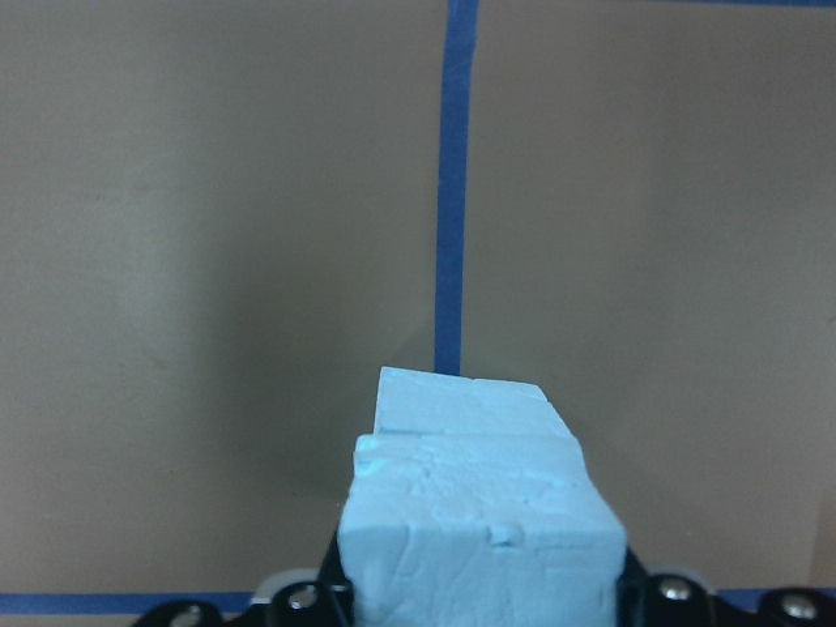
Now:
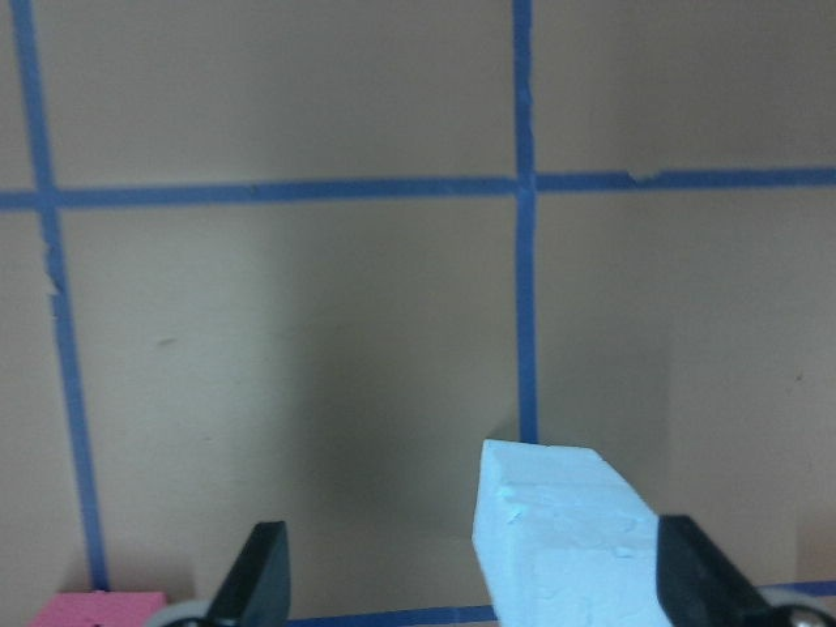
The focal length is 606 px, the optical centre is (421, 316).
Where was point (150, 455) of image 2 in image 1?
out of view
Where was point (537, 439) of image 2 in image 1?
[459, 369]
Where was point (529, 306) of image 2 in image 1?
[457, 171]
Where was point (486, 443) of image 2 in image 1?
[383, 372]
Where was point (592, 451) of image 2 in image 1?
[535, 388]
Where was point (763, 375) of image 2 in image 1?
[797, 299]
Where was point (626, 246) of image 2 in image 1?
[609, 86]
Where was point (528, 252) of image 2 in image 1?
[459, 87]
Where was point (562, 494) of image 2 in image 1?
[459, 447]
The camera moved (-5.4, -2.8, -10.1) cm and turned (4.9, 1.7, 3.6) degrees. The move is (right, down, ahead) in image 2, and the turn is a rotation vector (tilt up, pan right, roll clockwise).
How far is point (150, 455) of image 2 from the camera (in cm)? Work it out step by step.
In image 1: out of view, so can't triangulate
Depth: about 31.9 cm
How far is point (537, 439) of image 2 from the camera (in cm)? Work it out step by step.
In image 1: (459, 369)
Lens distortion: small
With the camera's turn undone = (459, 369) rotated by (-4.9, -1.7, -3.6) degrees = (446, 420)
Shift in x = 446 - 537 = -91 px
Pixels from centre = 446 - 421 = 25 px
Depth = (focal length * move right - pixels from centre * move ahead) / shift = (606 * (-5.4) - 25 * (-10.1)) / (-91) = (-3272.4 - (-252.5)) / (-91) = -3019.9 / (-91) = 33.2 cm
